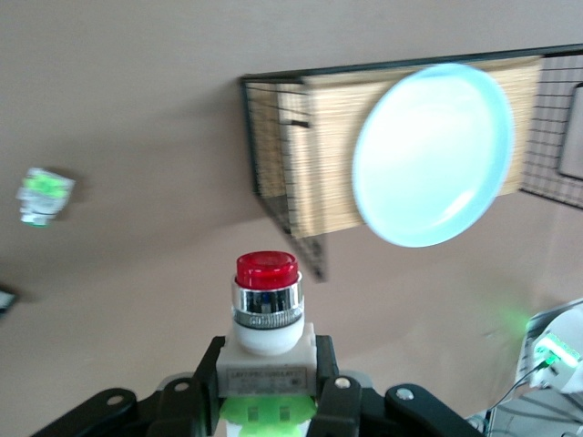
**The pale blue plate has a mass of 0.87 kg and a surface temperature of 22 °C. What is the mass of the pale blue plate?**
The pale blue plate has a mass of 0.87 kg.

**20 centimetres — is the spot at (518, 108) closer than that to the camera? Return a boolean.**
false

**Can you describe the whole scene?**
A pale blue item rests on a tan slatted surface in a black wire frame, above a plain beige surface. Near the bottom, a red-topped device with a shiny metal ring and a white base sits by black and green gripper parts. A small white and green object is on the left, and white equipment with a glowing green light is on the right.

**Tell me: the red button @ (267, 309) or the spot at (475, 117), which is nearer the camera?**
Of the spot at (475, 117) and the red button @ (267, 309), the one nearer the lens is the red button @ (267, 309).

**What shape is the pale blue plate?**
The pale blue plate is round.

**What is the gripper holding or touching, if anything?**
Possibly the red-topped white device, but contact isn't clear

